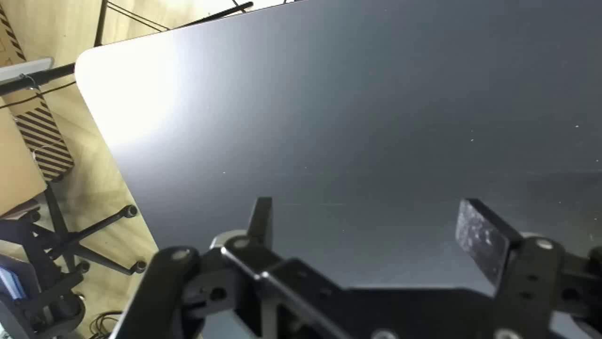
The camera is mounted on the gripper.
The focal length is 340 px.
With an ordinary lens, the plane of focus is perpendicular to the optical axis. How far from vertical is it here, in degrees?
~59°
